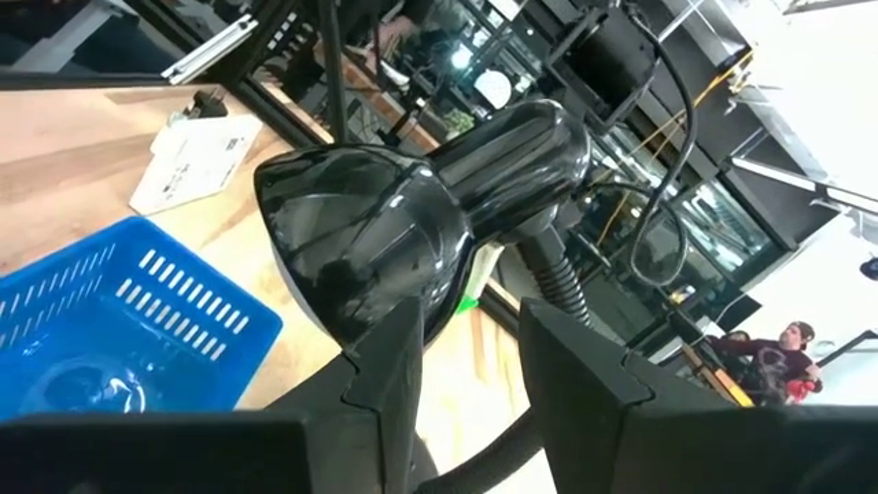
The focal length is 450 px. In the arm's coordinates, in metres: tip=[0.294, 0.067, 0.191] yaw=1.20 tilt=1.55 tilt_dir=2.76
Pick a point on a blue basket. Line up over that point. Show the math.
Blue basket: pixel (135, 335)
Where the gripper would land: below the picture
Offset right in the picture ≈ -0.090 m
Offset up in the picture ≈ 0.138 m
Picture right, in the arm's axes = (cos(yaw), sin(yaw)) = (cos(1.20), sin(1.20)) = (0.362, 0.932)
Picture up, in the arm's axes = (-sin(yaw), cos(yaw)) = (-0.932, 0.362)
Move = offset right × picture right + offset up × picture up = -0.090 × (0.362, 0.932) + 0.138 × (-0.932, 0.362) = (-0.161, -0.034) m
Goal = tip + move = (0.294, 0.067) + (-0.161, -0.034) = (0.133, 0.033) m
Distance to move = √((-0.161)² + (-0.034)²) = 0.165 m
Already lined up (within 0.02 m)? 0.165 ≥ 0.02, so no
